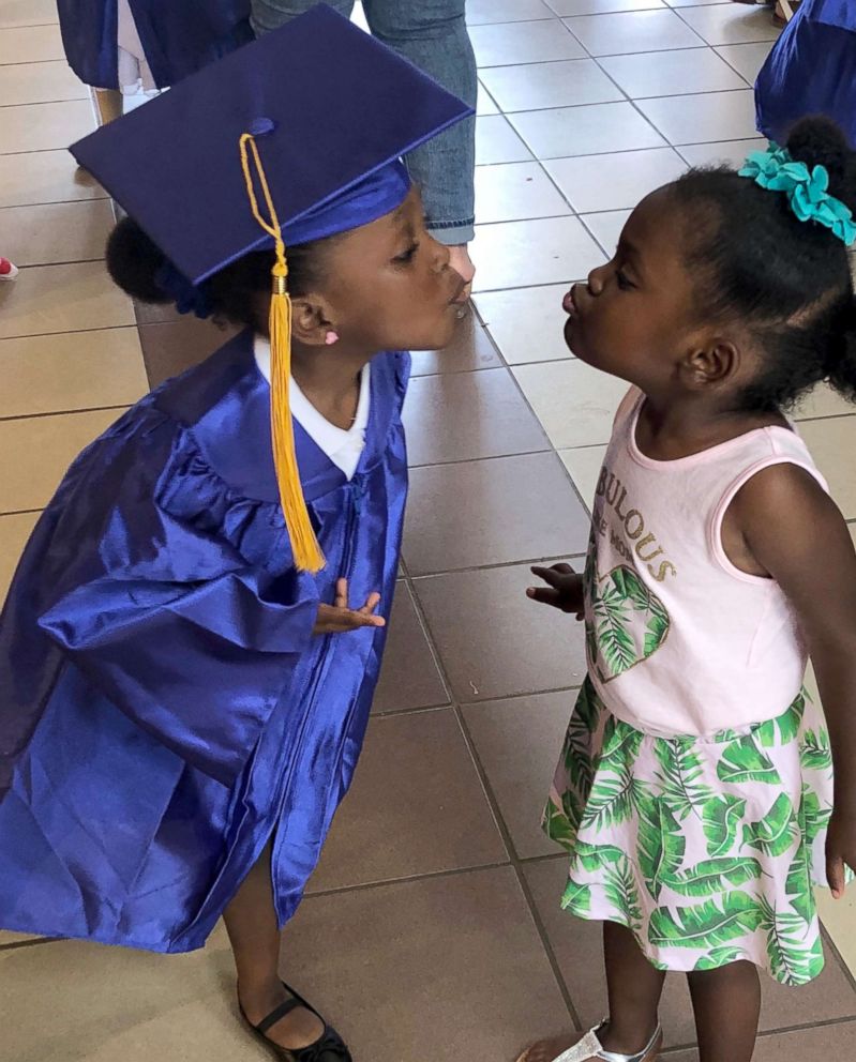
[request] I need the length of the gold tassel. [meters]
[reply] The longest side of the gold tassel is approximately 0.33 m.
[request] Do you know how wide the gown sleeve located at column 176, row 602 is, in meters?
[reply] Side to side, the width of the gown sleeve located at column 176, row 602 is about 0.18 m.
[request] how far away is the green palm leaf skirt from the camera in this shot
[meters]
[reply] The green palm leaf skirt has a depth from the camera of 1.47 m.
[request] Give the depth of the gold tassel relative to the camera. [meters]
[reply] The picture puts the gold tassel at a depth of 1.47 m.
